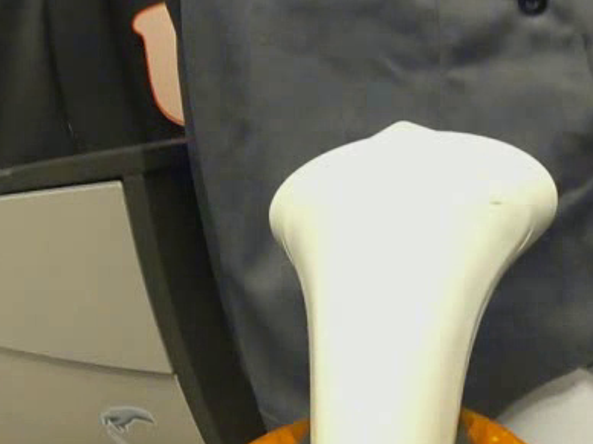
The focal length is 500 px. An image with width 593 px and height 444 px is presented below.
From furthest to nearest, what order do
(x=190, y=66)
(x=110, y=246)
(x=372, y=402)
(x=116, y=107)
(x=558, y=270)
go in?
(x=116, y=107), (x=110, y=246), (x=190, y=66), (x=558, y=270), (x=372, y=402)

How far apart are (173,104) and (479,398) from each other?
3.277 ft

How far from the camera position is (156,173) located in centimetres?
30.1

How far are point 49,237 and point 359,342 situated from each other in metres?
0.297

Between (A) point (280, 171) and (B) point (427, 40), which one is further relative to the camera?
(A) point (280, 171)

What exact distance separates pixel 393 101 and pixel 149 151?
149mm

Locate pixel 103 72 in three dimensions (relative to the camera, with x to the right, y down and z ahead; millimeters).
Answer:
(-484, -408, 1112)

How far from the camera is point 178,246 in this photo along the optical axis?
0.321 meters

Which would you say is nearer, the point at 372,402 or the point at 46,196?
the point at 372,402

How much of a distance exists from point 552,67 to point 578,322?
15.6cm

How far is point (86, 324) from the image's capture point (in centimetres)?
35.8

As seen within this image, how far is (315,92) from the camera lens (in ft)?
0.851

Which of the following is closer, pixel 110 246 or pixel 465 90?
pixel 465 90

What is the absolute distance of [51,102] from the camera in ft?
3.705

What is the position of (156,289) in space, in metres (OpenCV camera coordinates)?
(-0.093, 0.050, 0.319)

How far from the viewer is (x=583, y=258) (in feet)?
0.744

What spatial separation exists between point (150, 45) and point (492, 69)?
1.007m

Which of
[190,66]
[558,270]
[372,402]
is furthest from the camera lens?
[190,66]

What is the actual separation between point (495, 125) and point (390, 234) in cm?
14.1

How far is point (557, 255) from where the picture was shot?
23.1 cm

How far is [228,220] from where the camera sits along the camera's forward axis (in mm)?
269

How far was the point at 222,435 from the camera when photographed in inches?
14.27

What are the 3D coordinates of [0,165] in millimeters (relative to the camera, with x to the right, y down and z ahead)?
(-687, -140, 1001)
